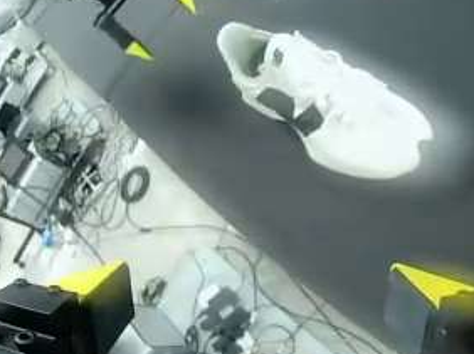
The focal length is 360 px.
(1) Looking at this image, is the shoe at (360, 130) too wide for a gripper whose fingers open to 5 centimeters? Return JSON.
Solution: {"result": true}
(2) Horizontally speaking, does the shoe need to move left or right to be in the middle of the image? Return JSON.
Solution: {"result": "left"}
